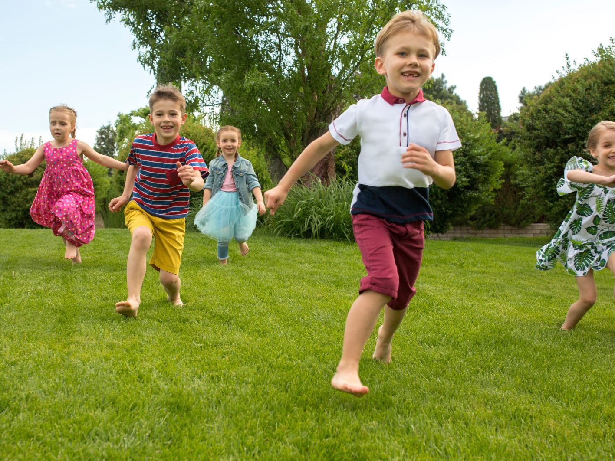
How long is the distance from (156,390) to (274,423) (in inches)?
25.1

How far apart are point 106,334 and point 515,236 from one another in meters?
18.4

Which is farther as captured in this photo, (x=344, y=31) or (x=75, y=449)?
(x=344, y=31)

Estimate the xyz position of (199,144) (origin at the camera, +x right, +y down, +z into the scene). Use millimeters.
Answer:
(-2836, -2263, 15428)

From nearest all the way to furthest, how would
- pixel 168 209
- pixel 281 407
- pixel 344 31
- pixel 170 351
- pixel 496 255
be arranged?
pixel 281 407 < pixel 170 351 < pixel 168 209 < pixel 496 255 < pixel 344 31

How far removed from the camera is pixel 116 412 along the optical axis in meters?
2.44

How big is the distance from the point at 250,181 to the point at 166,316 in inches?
138

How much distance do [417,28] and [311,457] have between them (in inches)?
79.6

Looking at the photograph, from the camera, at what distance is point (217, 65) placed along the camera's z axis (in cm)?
1443

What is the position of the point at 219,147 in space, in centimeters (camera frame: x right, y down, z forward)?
(-119, -113, 799)

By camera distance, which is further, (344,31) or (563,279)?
(344,31)

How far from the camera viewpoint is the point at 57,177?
668 centimetres

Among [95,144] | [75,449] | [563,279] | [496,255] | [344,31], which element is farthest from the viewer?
[95,144]

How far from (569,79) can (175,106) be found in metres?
13.5

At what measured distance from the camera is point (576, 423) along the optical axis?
2.62 m

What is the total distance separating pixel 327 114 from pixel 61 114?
9.00 m

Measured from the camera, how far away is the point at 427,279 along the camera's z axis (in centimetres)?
734

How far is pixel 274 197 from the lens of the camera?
2893 millimetres

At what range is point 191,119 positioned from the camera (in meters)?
17.8

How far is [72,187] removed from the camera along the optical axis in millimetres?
6744

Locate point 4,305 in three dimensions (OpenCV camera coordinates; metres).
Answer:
(-2.35, 0.58, 4.47)

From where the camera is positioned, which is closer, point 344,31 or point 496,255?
point 496,255

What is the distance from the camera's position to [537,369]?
3.47 meters
